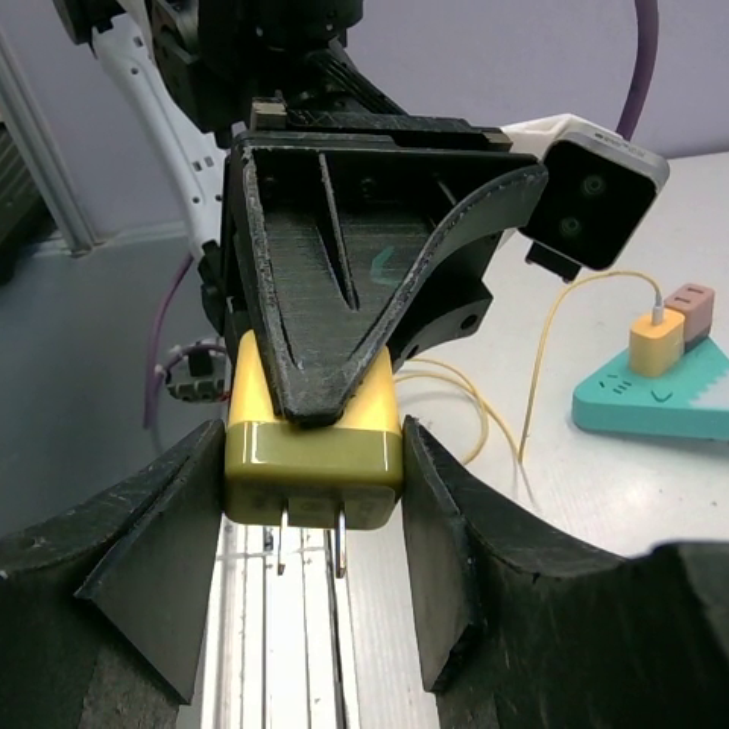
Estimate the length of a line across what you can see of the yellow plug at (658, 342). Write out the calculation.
Real span ≈ 4.5 cm
Edge pixels: (629, 341), (682, 344)
Span in pixels = √((682 − 629)² + (344 − 341)²) = 53 px
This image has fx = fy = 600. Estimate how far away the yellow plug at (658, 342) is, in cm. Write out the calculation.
Depth = focal length × real span / span in pixels = 600 × 4.5 / 53 = 50.9 cm
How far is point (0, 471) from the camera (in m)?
0.545
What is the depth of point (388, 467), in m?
0.131
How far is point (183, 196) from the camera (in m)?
0.471
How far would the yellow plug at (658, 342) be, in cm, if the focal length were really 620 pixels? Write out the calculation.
Depth = focal length × real span / span in pixels = 620 × 4.5 / 53 = 52.6 cm
